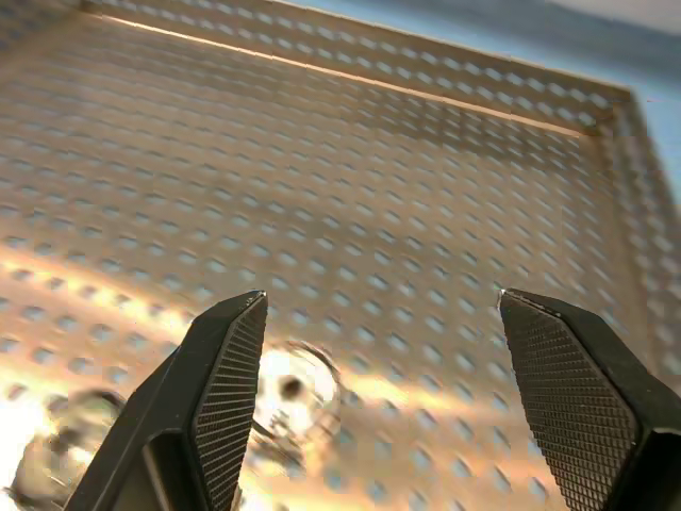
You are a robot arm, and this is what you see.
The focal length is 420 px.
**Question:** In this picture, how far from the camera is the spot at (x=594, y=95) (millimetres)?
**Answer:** 305

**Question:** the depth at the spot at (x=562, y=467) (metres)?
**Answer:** 0.076

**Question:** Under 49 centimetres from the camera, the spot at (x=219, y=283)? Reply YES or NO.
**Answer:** YES

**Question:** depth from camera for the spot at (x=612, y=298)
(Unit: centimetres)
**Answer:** 23.5

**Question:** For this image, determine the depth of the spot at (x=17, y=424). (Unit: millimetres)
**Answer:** 159

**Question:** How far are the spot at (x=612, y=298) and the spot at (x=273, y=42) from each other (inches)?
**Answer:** 11.3

